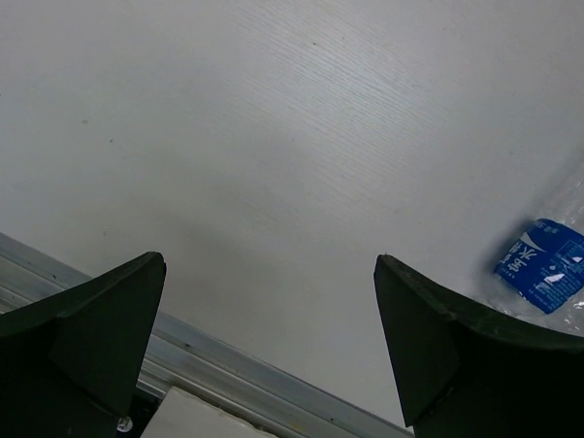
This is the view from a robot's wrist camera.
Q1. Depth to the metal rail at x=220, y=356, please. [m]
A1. Approximately 0.391 metres.

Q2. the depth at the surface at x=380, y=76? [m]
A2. Approximately 0.343 metres.

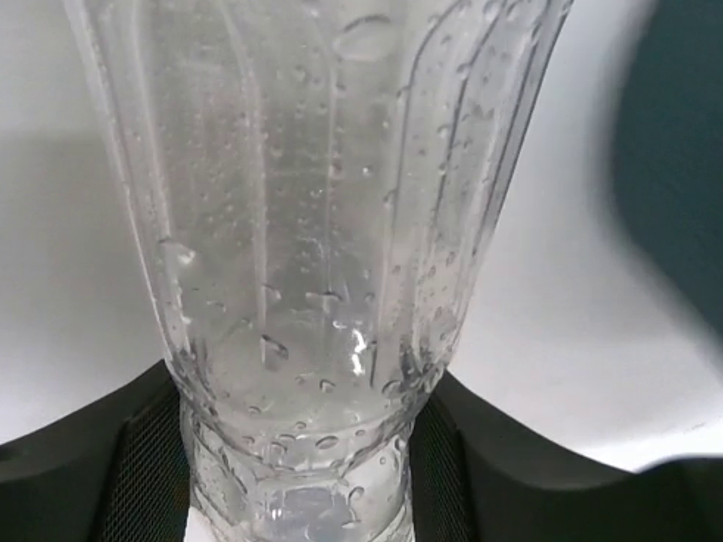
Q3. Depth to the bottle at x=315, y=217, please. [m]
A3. Approximately 0.075 metres.

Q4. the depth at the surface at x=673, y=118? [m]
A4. Approximately 0.130 metres.

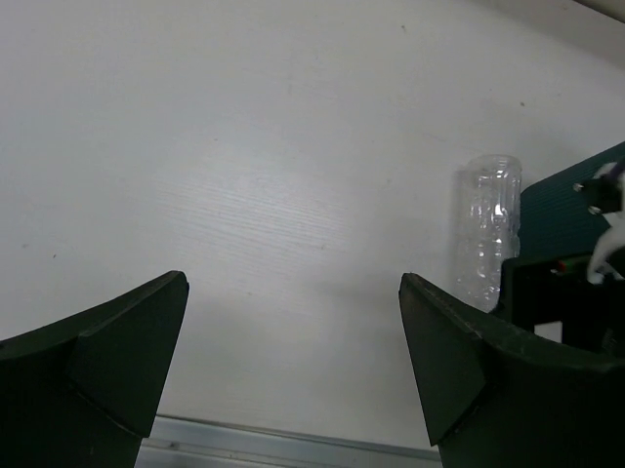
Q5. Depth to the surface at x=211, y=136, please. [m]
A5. Approximately 0.427 metres.

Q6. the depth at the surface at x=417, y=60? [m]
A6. Approximately 0.510 metres.

